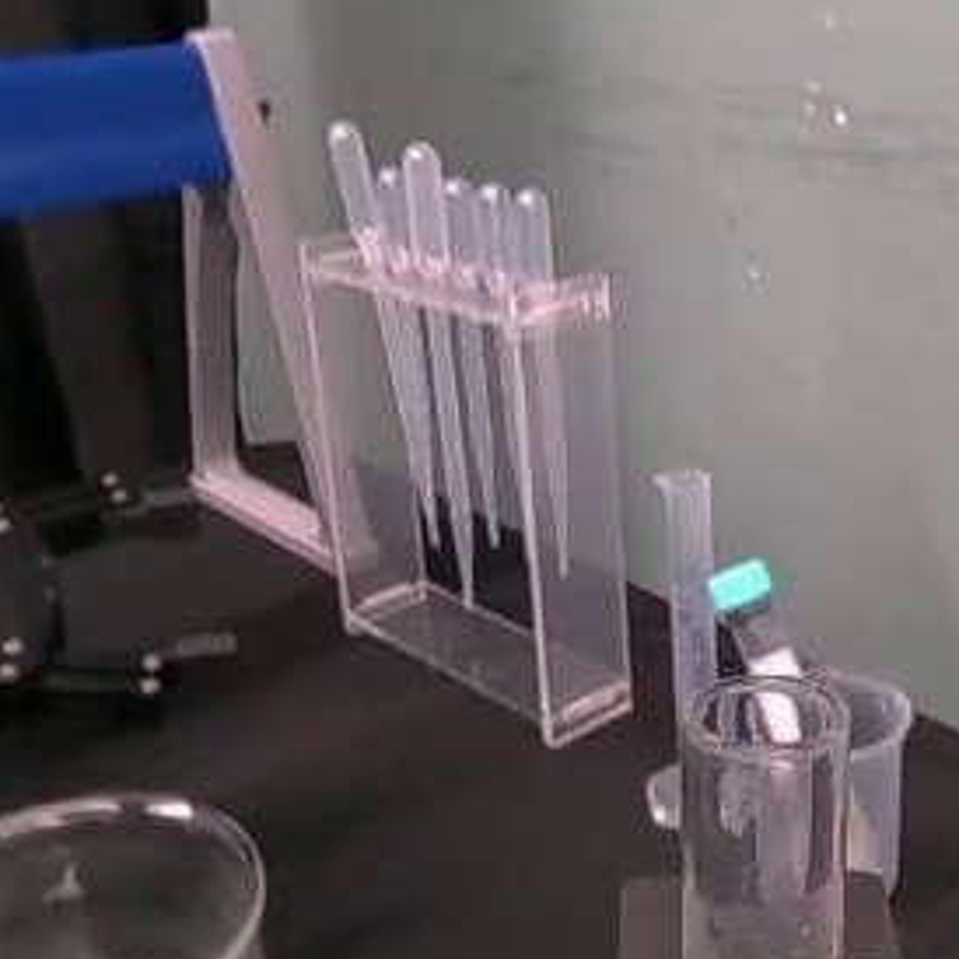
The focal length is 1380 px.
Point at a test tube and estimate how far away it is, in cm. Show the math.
Pixel: (764, 796)
Endpoints: (684, 938), (841, 938)
Size in the image = 841 - 684 = 157 px
Actual size ≈ 1.7 cm
Distance = focal length * actual size / size in the image = 1380 * 1.7 / 157 = 14.9 cm
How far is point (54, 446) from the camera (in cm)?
117.2
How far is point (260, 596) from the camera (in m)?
0.72
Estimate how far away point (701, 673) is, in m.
0.51
